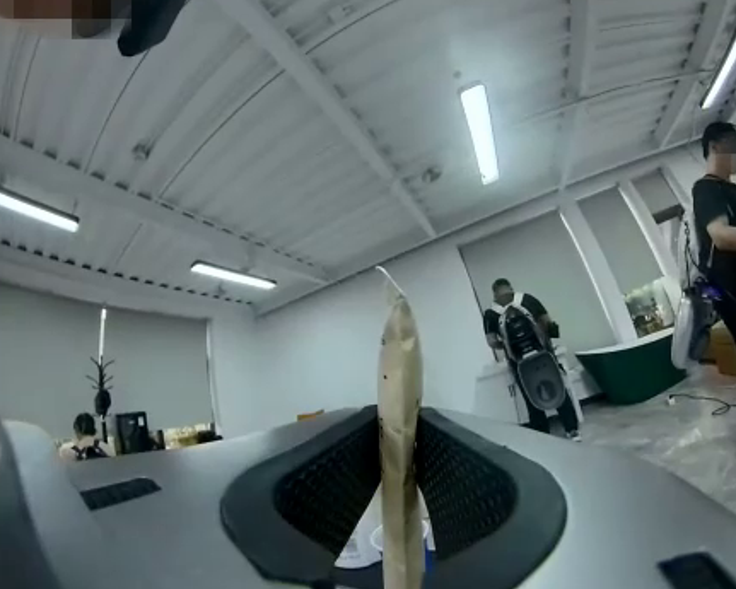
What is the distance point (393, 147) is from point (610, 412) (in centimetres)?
341.9

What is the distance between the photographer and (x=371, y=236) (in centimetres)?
357.4

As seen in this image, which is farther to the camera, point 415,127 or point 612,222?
point 612,222

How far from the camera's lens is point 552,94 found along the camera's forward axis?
1.61m

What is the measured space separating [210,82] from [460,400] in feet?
13.27

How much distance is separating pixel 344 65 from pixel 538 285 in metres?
3.22

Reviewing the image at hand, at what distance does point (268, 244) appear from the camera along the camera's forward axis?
3288 mm

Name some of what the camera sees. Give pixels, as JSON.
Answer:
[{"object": "toothbrush", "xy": [402, 422]}]

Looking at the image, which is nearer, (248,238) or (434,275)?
(248,238)

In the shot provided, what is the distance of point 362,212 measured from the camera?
3014 mm

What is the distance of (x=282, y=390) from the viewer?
4576 mm

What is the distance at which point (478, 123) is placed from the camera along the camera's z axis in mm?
1573

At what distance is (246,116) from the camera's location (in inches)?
62.87

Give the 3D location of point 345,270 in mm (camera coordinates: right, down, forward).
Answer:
(-364, -385, 4181)

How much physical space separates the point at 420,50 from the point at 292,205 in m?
1.91

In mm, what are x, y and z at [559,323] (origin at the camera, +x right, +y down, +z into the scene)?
(2398, 394, 2734)

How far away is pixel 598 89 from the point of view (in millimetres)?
1461

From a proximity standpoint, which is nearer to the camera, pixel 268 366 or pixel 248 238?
pixel 248 238
